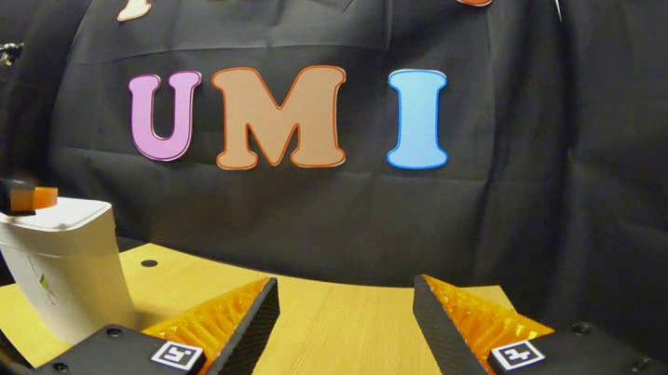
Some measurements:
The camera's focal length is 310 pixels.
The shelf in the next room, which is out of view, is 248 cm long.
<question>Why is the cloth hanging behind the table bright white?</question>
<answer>The cloth behind the table is black, not white.</answer>
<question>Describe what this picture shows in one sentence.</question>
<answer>A gripper with two orange-and-black fingers reaches over a wooden table with a white container on the left, in front of a black cloth with colourful letters on it.</answer>
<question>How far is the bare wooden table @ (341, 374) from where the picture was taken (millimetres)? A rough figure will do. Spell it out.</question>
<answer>four hundred fourteen millimetres</answer>
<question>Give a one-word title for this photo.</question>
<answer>Gripper</answer>
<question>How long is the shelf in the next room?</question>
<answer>The shelf in the next room is 248 cm long.</answer>
